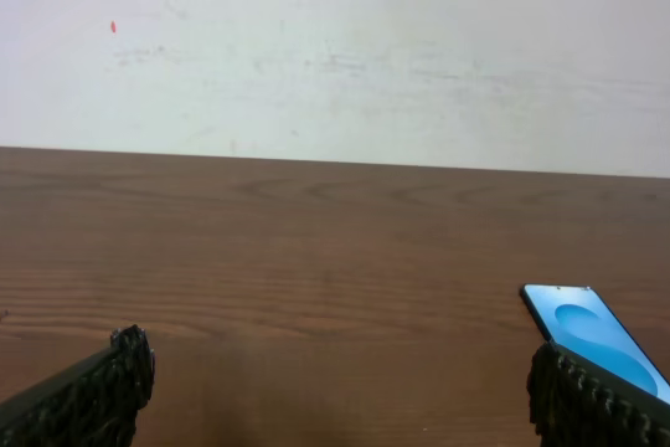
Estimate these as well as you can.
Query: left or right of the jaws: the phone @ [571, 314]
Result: right
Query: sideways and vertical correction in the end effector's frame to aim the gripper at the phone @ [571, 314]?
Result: right by 20.8 centimetres, down by 16.1 centimetres
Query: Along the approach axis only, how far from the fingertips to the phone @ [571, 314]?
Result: 21.9 centimetres
